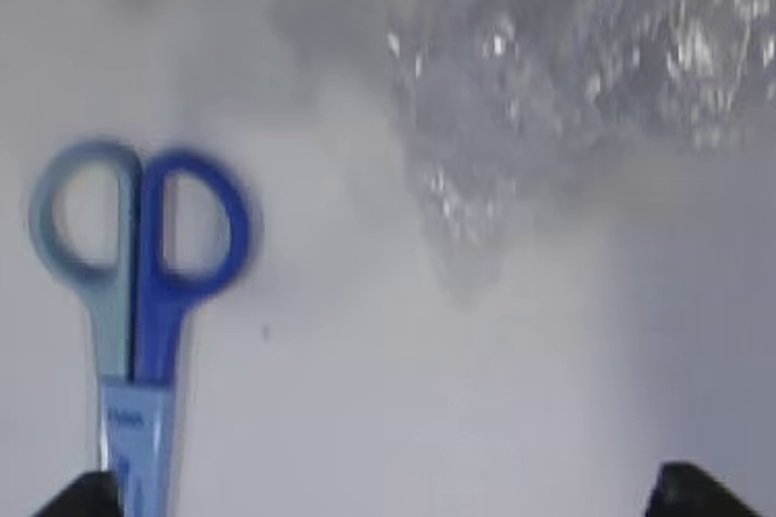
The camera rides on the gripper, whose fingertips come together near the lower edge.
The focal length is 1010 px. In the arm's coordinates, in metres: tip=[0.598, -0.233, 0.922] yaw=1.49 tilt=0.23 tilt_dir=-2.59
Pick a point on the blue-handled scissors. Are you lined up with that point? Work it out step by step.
Blue-handled scissors: at (141, 292)
Spot straight below the gripper: (440, 266)
Error right in the image: about -0.073 m
Error up in the image: about -0.007 m
Image right, in the arm's axes = (cos(yaw), sin(yaw)) = (cos(1.49), sin(1.49)) = (0.081, 0.997)
Image up, in the arm's axes = (-sin(yaw), cos(yaw)) = (-0.997, 0.081)
Move = error right * image right + error up * image up = -0.073 * (0.081, 0.997) + (-0.007) * (-0.997, 0.081) = (0.001, -0.073) m
Goal = tip + move = (0.598, -0.233) + (0.001, -0.073) = (0.599, -0.306) m
Length of the move = sqrt(0.001^2 + (-0.073)^2) = 0.073 m
Lined up (within 0.02 m)? 0.073 >= 0.02, so no
